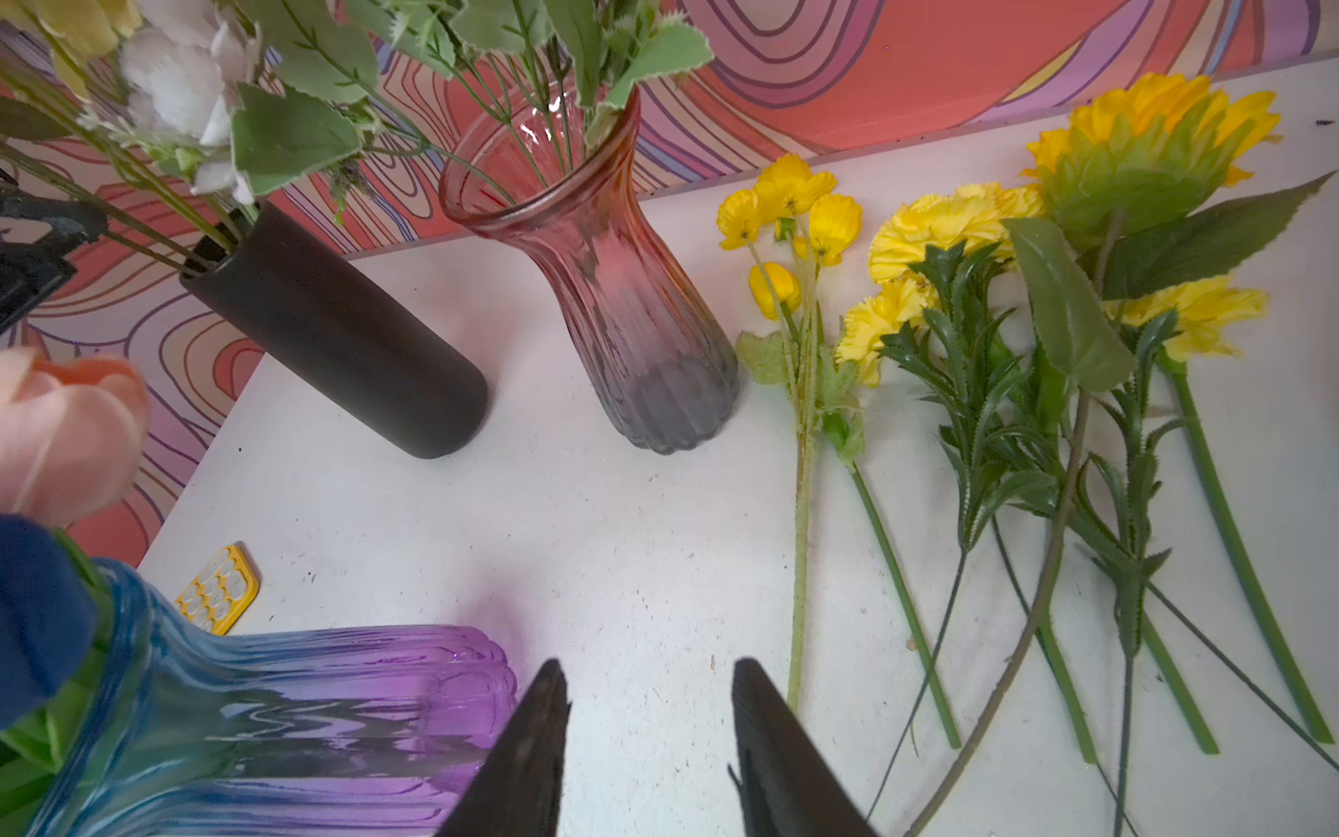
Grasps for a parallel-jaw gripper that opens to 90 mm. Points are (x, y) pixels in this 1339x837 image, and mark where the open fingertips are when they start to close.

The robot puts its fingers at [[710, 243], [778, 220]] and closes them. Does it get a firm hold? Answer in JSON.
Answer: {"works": true}

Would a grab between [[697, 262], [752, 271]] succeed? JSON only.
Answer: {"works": false, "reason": "misses"}

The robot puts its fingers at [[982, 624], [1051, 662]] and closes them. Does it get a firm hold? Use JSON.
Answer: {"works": true}

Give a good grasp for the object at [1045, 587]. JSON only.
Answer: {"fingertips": [[983, 629], [1047, 663]]}

